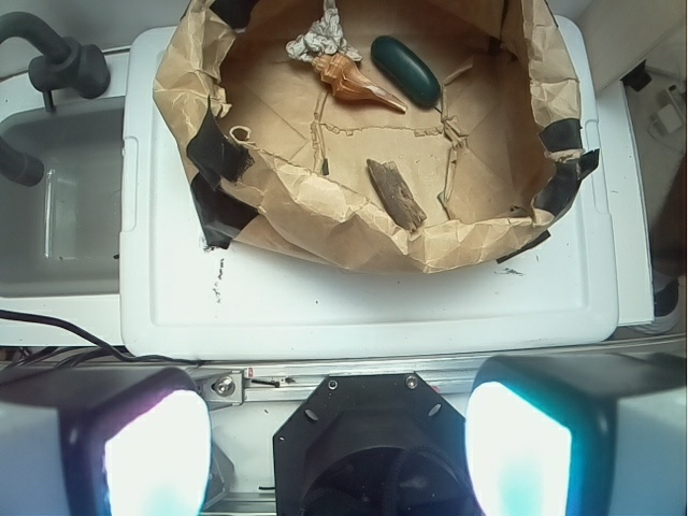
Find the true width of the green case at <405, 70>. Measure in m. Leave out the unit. 0.029
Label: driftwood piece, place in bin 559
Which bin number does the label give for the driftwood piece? The label says it should go in bin 559.
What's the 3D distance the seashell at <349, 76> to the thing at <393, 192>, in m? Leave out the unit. 0.101
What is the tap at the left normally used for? Running water into the sink
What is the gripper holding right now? The gripper isn't holding anything.
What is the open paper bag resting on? The paper bag is resting on a flat white plastic surface beside a grey sink.
